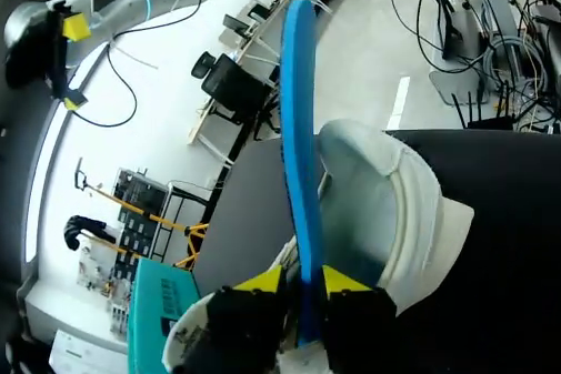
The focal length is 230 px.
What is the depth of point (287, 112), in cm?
8.8
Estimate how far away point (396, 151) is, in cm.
11.3
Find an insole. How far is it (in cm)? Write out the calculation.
Position in the image: (301, 134)
Edges: (284, 173), (315, 172)
Span in the image = √((315 - 284)² + (173 - 172)²) = 31 px
Real span ≈ 1.3 cm
Depth = focal length × real span / span in the image = 230 × 1.3 / 31 = 9.6 cm
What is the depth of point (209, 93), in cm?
198.4
